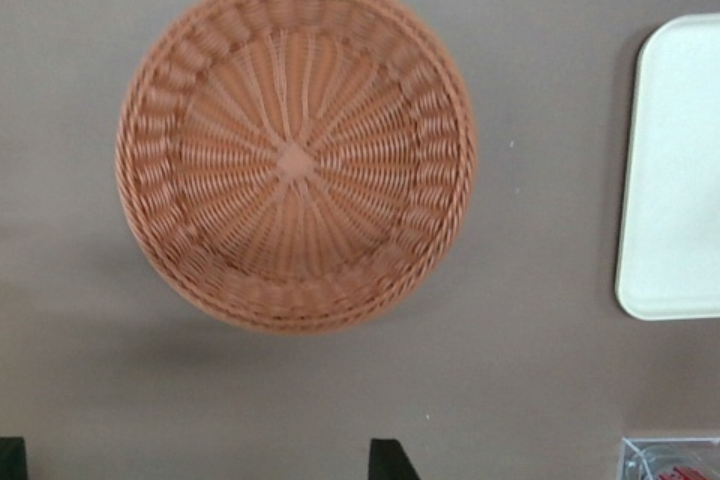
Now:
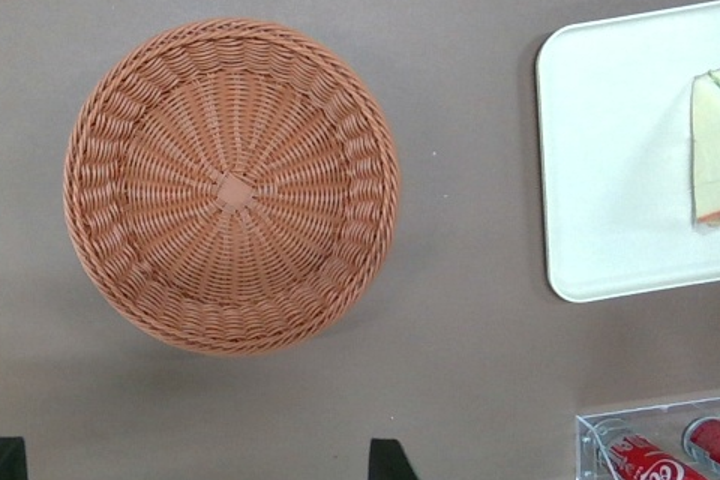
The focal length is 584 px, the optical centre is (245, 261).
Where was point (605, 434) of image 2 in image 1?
[653, 461]
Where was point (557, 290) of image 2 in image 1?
[623, 304]
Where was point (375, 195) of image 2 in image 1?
[446, 181]
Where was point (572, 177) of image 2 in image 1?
[658, 185]
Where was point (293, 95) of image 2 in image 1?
[370, 63]
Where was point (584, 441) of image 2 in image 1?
[628, 465]
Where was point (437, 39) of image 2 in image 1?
[533, 19]
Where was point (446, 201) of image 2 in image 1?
[517, 196]
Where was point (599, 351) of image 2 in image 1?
[658, 374]
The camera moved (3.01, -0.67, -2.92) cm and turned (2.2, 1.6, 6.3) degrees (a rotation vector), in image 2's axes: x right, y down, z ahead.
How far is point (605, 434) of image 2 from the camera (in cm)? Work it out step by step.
Match in image 1: (653, 461)
Lens distortion: small
With the camera's turn undone = (653, 461) rotated by (-2.2, -1.6, -6.3) degrees = (654, 437)
Shift in x = 654 − 605 = 49 px
Pixels from centre = 654 − 245 = 409 px
Depth = (focal length × move right − pixels from centre × move ahead) / shift = (584 × 3.01 − 409 × (-2.92)) / 49 = (1757.84 − (-1194.28)) / 49 = 2952.12 / 49 = 60.2 cm
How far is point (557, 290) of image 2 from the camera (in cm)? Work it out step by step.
Match in image 1: (623, 304)
Lens distortion: small
With the camera's turn undone = (623, 304) rotated by (-2.2, -1.6, -6.3) degrees = (605, 285)
Shift in x = 605 − 557 = 48 px
Pixels from centre = 605 − 245 = 360 px
Depth = (focal length × move right − pixels from centre × move ahead) / shift = (584 × 3.01 − 360 × (-2.92)) / 48 = (1757.84 − (-1051.2)) / 48 = 2809.04 / 48 = 58.5 cm
